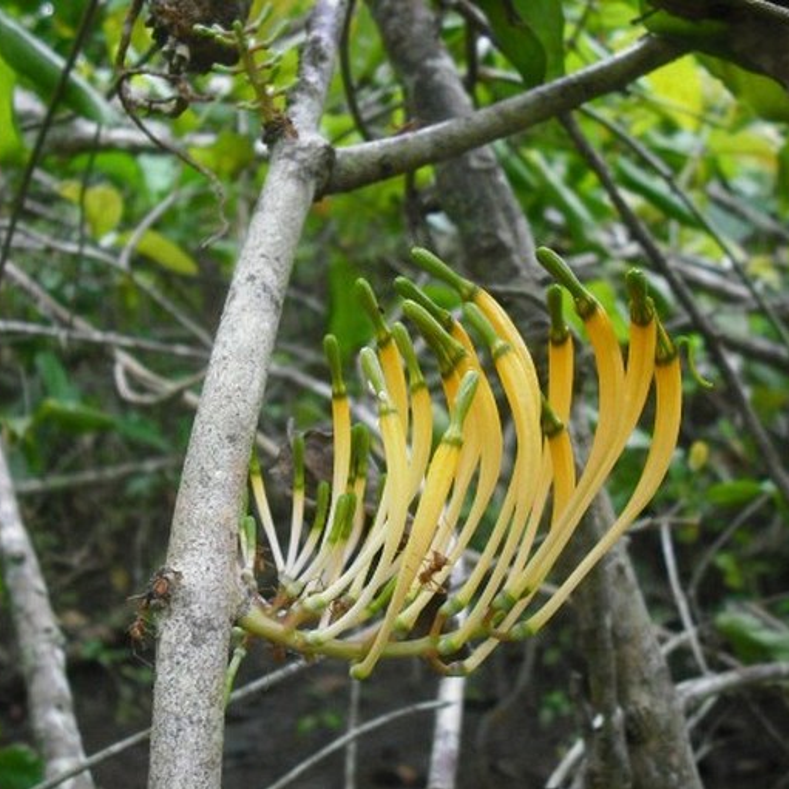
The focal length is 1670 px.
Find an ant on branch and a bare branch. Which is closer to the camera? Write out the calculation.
Ant on branch: at (152, 604), depth ~ 19.2 cm
Bare branch: at (494, 119), depth ~ 26.3 cm
Compare the depths: 19.2 < 26.3
Closer to the camera: ant on branch
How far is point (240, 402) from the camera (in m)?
0.207
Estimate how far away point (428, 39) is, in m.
0.350
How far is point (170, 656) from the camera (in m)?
0.189
